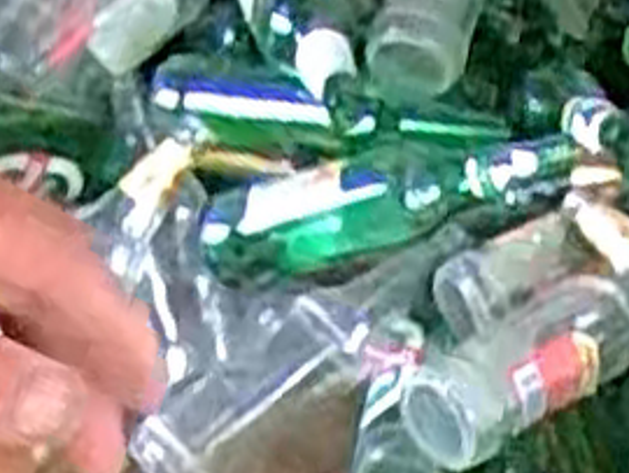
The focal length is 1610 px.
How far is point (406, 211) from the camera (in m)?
1.08
